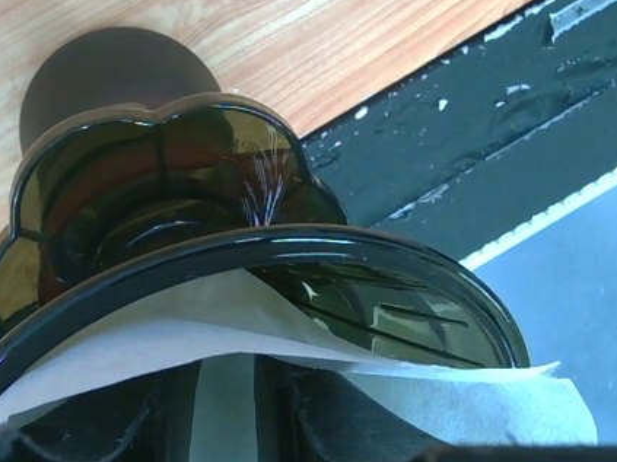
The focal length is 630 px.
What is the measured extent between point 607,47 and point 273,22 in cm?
18.3

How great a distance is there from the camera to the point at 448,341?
139mm

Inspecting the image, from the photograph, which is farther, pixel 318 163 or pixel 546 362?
pixel 546 362

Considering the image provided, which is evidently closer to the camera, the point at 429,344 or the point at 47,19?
the point at 429,344

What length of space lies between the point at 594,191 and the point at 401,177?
13.0cm

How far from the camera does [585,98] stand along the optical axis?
35.6cm

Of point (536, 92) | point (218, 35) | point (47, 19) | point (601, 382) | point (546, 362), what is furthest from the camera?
point (601, 382)

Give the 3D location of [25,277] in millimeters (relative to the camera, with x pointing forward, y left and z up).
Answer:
(139, 65, -11)

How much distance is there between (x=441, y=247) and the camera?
36.7cm

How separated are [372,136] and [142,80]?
0.431 feet

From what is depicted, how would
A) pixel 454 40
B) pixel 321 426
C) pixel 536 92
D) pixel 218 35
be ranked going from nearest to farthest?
pixel 321 426 < pixel 218 35 < pixel 454 40 < pixel 536 92

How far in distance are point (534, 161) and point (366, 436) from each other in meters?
0.319

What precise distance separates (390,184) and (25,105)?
184 millimetres

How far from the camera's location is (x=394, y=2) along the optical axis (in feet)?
0.970

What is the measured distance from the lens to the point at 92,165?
0.452ft

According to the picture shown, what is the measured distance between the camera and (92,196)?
139 mm

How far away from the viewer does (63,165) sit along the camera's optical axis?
5.37 inches

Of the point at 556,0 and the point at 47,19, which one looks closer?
the point at 47,19

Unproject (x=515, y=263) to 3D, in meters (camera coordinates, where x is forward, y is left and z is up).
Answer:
(0.398, -0.123, -0.020)

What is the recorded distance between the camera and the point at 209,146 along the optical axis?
0.466 ft

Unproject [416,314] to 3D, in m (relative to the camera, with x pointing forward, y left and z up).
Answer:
(0.140, -0.023, -0.018)

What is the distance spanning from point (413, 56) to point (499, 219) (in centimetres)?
11.4

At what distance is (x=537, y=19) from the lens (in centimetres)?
32.5
